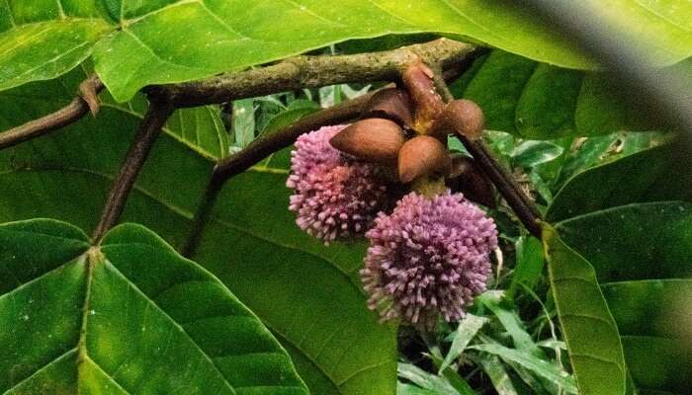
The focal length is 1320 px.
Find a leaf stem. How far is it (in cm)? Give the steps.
Pixel: (260, 154)
Opposite edges: (181, 249), (373, 93)
Size in the image = sqrt((373 - 181)^2 + (249 - 93)^2) = 247 px
Real size ≈ 8.9 cm
Depth = focal length * real size / size in the image = 1320 * 8.9 / 247 = 47.6 cm
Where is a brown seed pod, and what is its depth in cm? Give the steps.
Pixel: (371, 140)
Opposite edges: (329, 140), (403, 140)
Size in the image = 403 - 329 = 74 px
Real size ≈ 2.3 cm
Depth = focal length * real size / size in the image = 1320 * 2.3 / 74 = 41.0 cm
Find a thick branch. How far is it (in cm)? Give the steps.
Pixel: (313, 74)
Opposite edges: (150, 92), (474, 47)
Size in the image = sqrt((474 - 150)^2 + (92 - 47)^2) = 327 px
Real size ≈ 10.8 cm
Depth = focal length * real size / size in the image = 1320 * 10.8 / 327 = 43.6 cm
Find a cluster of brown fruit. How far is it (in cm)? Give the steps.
Pixel: (417, 134)
Opposite edges: (364, 113), (490, 188)
Size in the image = sqrt((490 - 364)^2 + (188 - 113)^2) = 147 px
Real size ≈ 4.6 cm
Depth = focal length * real size / size in the image = 1320 * 4.6 / 147 = 41.3 cm
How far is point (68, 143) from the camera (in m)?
0.535
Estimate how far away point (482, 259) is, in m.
0.417
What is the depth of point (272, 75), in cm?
43.8
